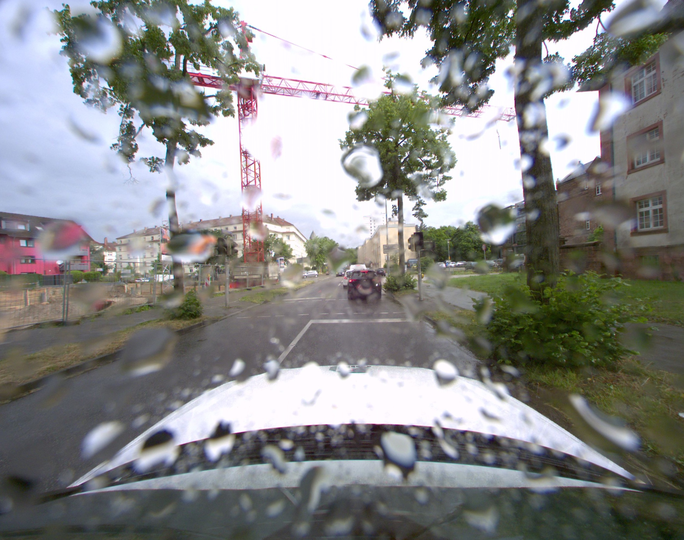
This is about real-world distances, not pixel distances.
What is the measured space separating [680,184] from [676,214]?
131 cm

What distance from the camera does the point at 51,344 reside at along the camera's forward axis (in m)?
5.68

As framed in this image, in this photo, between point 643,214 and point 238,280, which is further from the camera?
point 238,280

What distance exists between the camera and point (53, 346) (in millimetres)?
5342

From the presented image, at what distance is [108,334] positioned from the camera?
251 inches

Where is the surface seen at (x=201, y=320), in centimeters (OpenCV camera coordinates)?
(-464, 164, 817)

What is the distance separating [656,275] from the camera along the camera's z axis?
1276 cm

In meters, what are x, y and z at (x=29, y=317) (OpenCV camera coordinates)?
(-31.70, 4.81, 25.55)

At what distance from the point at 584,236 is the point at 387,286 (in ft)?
188

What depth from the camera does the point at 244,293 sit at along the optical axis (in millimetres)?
18255

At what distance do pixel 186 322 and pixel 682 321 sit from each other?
11542mm

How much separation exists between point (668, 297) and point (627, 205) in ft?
35.0

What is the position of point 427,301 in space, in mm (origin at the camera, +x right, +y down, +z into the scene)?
(3332, 1358, 10568)

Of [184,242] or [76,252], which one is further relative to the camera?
[76,252]

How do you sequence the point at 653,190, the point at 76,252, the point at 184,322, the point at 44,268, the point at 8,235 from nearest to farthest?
the point at 184,322 < the point at 653,190 < the point at 8,235 < the point at 44,268 < the point at 76,252

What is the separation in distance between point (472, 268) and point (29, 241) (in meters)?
75.8

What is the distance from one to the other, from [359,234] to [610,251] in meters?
15.8

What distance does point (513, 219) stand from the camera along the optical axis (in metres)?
73.1

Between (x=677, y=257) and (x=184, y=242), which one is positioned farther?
(x=184, y=242)

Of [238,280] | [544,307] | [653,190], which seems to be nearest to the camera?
[544,307]

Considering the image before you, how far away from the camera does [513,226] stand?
241 feet

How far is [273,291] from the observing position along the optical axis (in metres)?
18.7

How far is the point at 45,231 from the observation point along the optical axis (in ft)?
153
